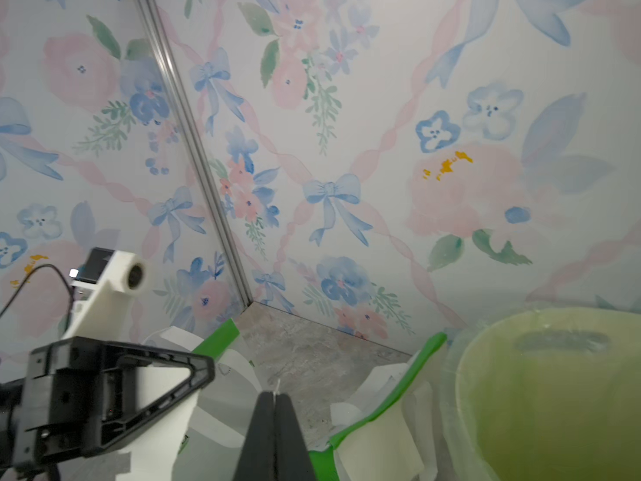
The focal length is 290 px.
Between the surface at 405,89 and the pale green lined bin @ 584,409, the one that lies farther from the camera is the surface at 405,89.
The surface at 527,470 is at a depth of 0.38 meters.
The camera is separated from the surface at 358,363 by 0.71 meters.
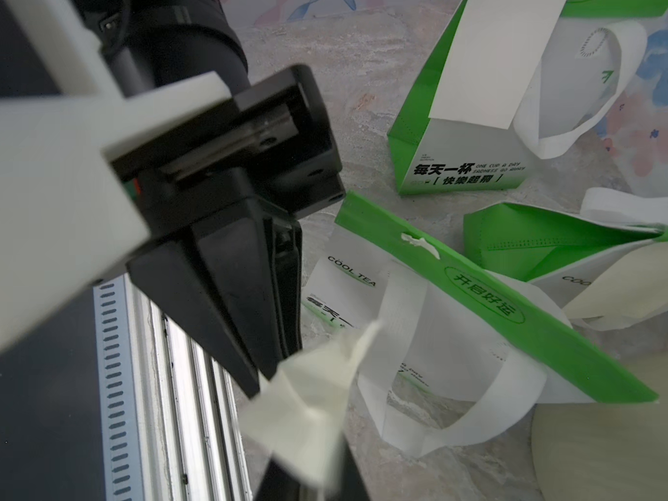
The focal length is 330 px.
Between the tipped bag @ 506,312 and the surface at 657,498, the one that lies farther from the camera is the surface at 657,498.
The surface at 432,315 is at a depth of 0.24 meters.
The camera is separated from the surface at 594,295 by 0.30 meters.
